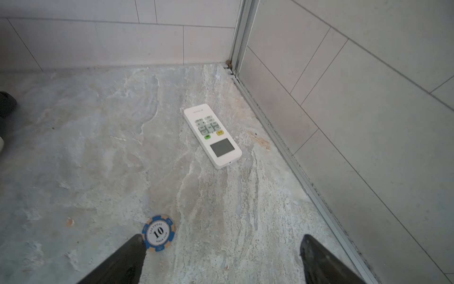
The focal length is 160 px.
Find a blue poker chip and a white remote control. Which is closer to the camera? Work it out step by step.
Blue poker chip: pixel (159, 233), depth ~ 20.9 cm
White remote control: pixel (212, 135), depth ~ 29.3 cm
Compare the depths: 20.9 < 29.3
Closer: blue poker chip
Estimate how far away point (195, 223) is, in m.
0.23
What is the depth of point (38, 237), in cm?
18.5
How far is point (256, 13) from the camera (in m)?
0.39
